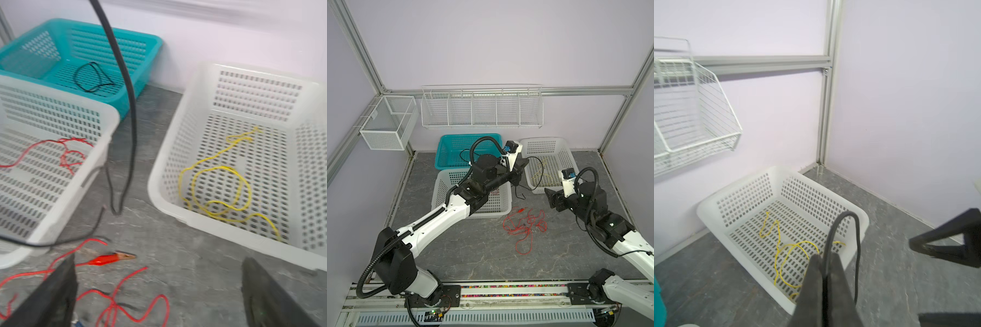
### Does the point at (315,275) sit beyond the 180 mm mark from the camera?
Yep.

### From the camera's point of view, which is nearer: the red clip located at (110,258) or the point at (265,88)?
The red clip located at (110,258).

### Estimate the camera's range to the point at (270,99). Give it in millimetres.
468 mm.

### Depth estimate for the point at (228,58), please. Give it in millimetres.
502 mm.

